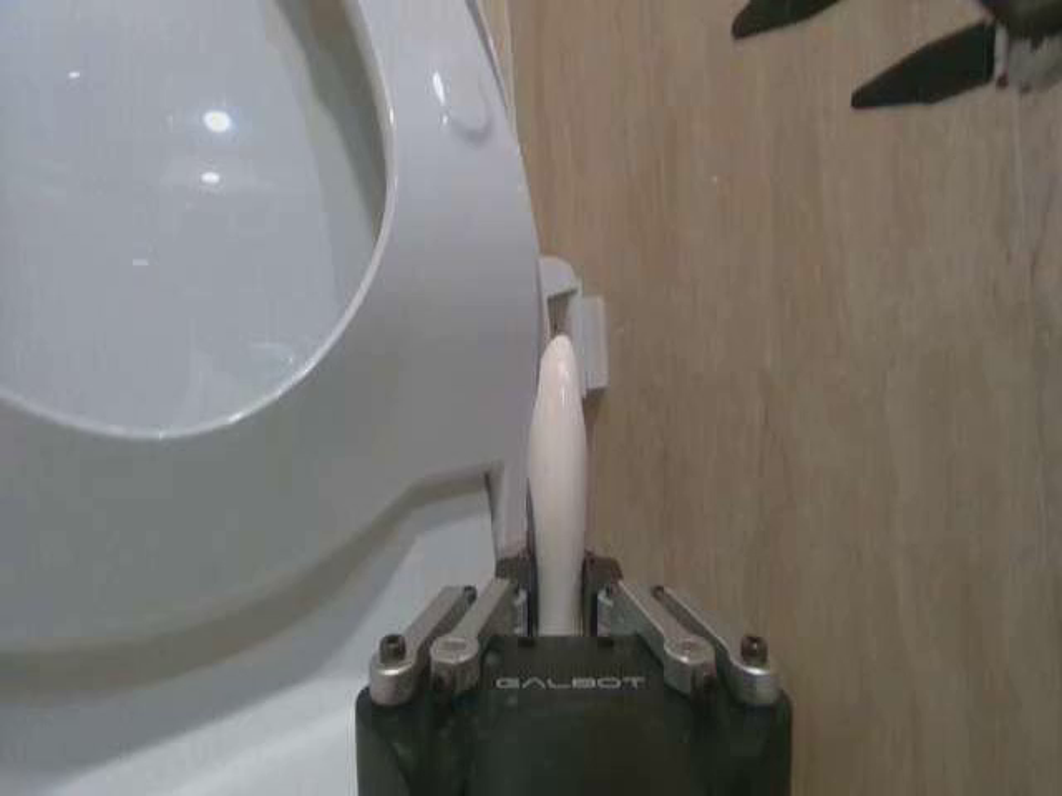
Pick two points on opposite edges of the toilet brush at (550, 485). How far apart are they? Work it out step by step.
Actual span ≈ 2.0 cm
Edge pixels: (530, 485), (586, 485)
Apparent span = 586 − 530 = 56 px
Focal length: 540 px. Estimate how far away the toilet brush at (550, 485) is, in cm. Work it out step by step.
Depth = focal length × actual span ÷ apparent span = 540 × 2.0 ÷ 56 = 19.3 cm
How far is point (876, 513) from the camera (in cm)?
43.0
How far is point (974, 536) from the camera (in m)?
0.38
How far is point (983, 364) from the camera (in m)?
0.37
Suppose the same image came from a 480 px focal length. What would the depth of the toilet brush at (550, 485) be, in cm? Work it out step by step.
Depth = focal length × actual span ÷ apparent span = 480 × 2.0 ÷ 56 = 17.1 cm
